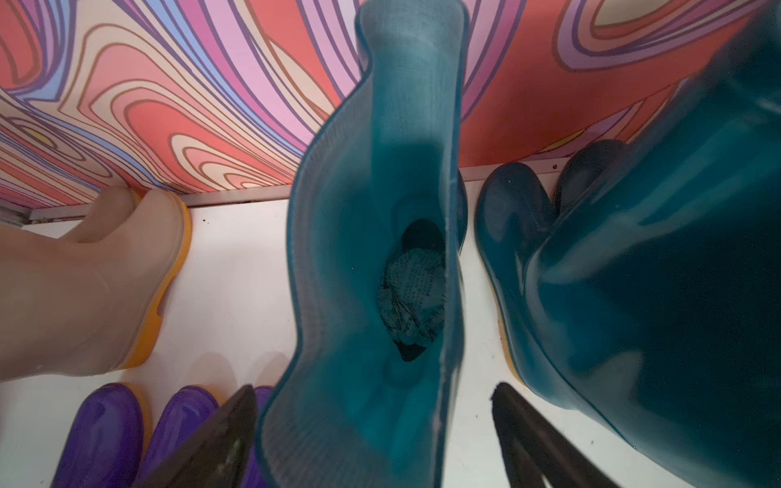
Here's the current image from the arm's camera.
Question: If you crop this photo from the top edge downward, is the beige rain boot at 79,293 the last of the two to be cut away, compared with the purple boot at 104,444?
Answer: No

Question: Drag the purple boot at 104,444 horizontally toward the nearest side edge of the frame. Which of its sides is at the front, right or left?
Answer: Left

